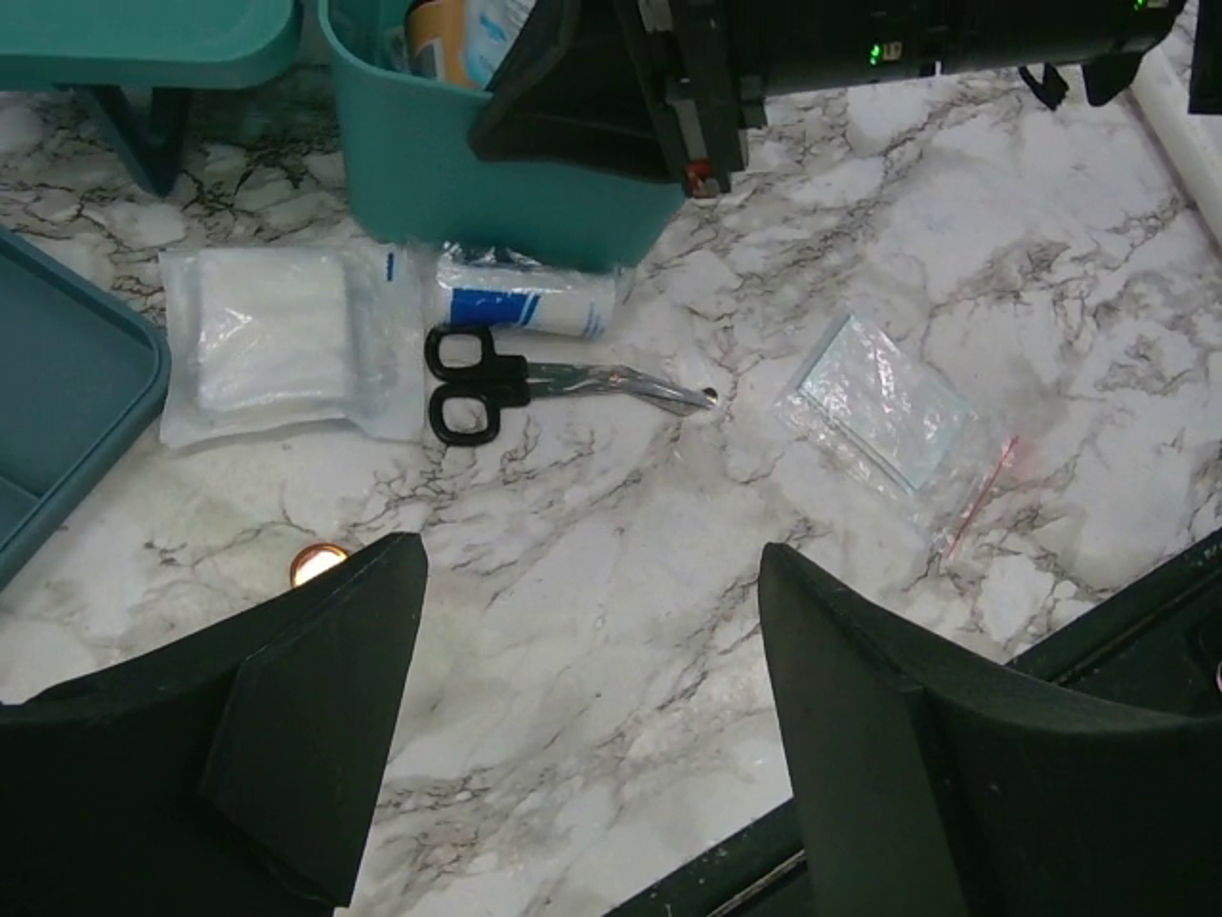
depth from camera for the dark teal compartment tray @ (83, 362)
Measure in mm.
310 mm.
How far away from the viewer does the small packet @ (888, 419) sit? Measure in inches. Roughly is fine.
17 in.
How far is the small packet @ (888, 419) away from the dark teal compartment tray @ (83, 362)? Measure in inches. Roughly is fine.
15 in.
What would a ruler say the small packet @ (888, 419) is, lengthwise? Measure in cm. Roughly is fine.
13 cm.
